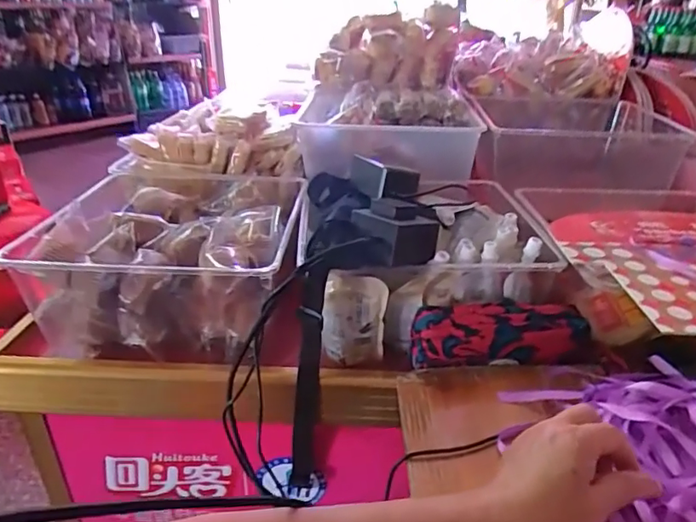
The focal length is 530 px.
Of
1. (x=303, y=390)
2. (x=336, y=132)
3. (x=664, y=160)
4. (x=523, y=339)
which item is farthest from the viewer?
(x=664, y=160)

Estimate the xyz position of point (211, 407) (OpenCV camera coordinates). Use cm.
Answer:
(-15.6, 16.8, 61.4)

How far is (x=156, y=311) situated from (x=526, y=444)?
0.472m

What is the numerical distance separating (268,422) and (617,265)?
0.423 m

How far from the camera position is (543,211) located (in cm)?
81.9

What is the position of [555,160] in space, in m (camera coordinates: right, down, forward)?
(0.427, -0.207, 1.066)

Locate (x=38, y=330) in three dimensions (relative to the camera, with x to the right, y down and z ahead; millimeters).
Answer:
(-365, 82, 641)

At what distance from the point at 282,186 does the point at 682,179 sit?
2.825ft

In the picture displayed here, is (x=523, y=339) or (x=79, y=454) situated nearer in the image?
(x=523, y=339)

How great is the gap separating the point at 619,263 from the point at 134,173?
2.329ft

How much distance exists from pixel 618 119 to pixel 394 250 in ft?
2.401

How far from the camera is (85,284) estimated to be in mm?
590

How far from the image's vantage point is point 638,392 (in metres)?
0.448

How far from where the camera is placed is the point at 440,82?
3.703 ft

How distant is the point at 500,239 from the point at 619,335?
16.9cm

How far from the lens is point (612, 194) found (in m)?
0.792

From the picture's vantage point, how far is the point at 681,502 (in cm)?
36.8

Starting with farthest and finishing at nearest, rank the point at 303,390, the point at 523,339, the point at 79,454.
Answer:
the point at 79,454 > the point at 303,390 > the point at 523,339

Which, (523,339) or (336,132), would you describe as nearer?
(523,339)

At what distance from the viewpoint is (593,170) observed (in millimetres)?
1069

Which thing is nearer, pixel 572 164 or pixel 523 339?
pixel 523 339

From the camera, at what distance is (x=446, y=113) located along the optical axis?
91.7 cm

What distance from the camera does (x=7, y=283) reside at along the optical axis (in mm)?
1519
